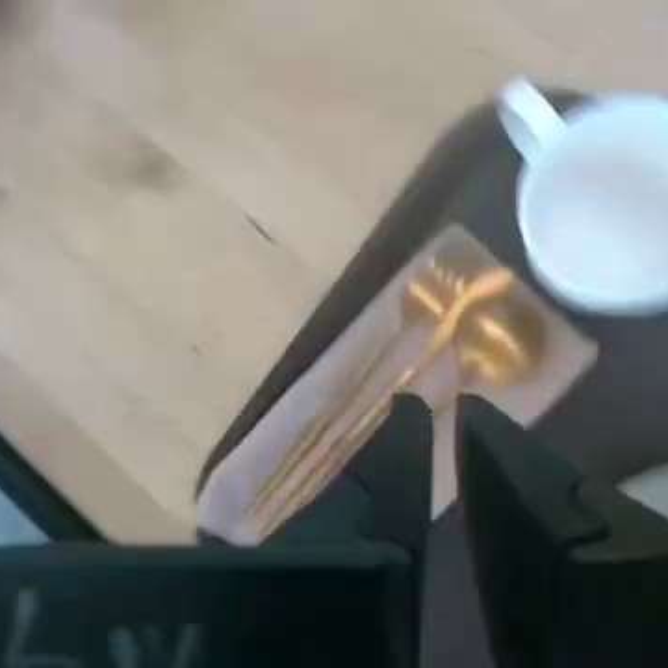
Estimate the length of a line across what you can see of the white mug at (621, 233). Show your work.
Physical span ≈ 9.2 cm
Opposite edges: (621, 95), (621, 314)
Apparent span = 314 − 95 = 219 px
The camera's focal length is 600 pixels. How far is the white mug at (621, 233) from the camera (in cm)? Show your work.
Depth = focal length × physical span ÷ apparent span = 600 × 9.2 ÷ 219 = 25.2 cm
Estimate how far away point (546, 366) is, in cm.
32.9
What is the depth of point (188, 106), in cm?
39.5
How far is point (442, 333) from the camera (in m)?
0.340
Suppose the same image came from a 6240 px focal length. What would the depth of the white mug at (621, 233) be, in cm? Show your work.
Depth = focal length × physical span ÷ apparent span = 6240 × 9.2 ÷ 219 = 262.1 cm
